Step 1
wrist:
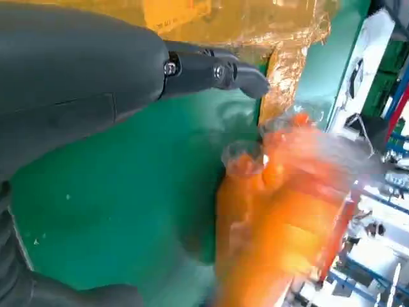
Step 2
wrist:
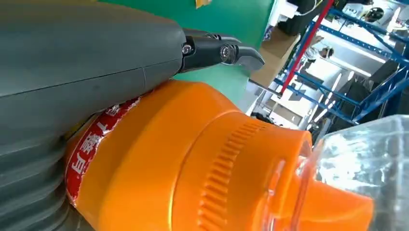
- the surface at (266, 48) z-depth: 93.5 cm
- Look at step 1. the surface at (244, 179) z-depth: 37.2 cm
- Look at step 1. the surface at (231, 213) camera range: 37.9 cm
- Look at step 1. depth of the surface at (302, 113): 47.7 cm
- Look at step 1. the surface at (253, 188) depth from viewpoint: 36.8 cm
